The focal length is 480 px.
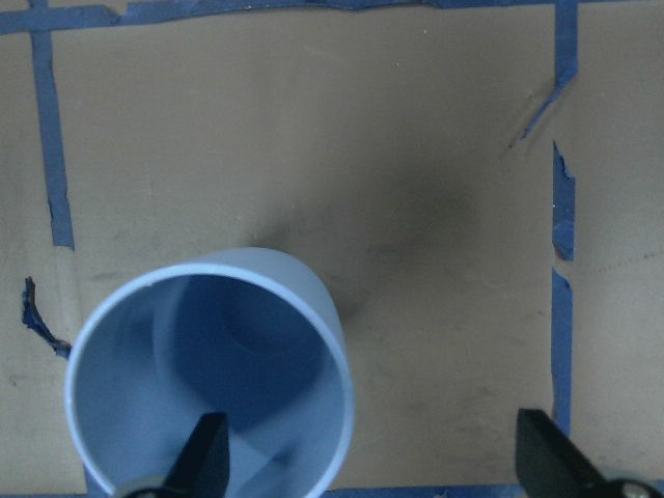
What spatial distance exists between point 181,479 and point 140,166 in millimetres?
154

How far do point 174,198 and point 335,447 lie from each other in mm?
142

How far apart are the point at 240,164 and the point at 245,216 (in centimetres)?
2.4

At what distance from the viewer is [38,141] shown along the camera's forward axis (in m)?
0.221

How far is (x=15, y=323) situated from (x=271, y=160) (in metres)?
0.150

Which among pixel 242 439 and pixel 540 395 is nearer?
pixel 242 439

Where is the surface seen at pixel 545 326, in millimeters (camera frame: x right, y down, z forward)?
(98, 38, 228)

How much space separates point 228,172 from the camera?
0.221 meters

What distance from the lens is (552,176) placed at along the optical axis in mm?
218

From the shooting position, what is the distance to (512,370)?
9.10 inches

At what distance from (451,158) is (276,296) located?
10.4cm

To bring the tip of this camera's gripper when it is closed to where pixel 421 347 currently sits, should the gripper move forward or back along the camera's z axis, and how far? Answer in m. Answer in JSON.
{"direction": "forward", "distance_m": 0.071}

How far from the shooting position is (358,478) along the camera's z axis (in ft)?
0.791

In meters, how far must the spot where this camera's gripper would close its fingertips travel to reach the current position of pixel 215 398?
0.071

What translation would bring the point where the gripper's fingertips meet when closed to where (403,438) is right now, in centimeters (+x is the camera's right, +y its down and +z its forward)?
(2.1, 3.5, 7.8)

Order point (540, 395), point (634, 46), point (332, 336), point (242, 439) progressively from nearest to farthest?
point (332, 336) → point (242, 439) → point (634, 46) → point (540, 395)

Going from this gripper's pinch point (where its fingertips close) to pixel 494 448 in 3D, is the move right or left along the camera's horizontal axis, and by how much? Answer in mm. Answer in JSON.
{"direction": "right", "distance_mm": 66}

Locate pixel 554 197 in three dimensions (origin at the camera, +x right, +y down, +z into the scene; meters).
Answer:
(0.099, -0.022, 0.219)

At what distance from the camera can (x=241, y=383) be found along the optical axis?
21.2cm

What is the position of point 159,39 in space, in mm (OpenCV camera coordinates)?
(-80, -92, 214)

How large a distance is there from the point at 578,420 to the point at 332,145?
17.9 centimetres

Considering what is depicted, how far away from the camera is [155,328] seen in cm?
17.2

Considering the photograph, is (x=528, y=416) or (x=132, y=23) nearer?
(x=528, y=416)

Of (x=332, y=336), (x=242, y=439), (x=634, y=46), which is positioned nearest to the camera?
(x=332, y=336)

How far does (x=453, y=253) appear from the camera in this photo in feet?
0.735

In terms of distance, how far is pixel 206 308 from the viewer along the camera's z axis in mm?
222

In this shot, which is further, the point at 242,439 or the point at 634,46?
the point at 634,46
